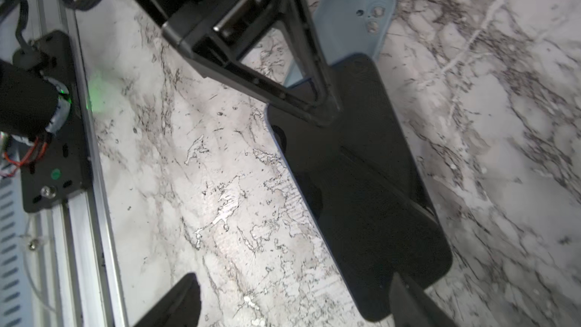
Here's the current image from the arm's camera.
Give me the range from the camera to the phone case @ 353,13. Measure in cm.
26.4
Relative to where the hand is now, is the phone case @ 353,13 left or right?
right
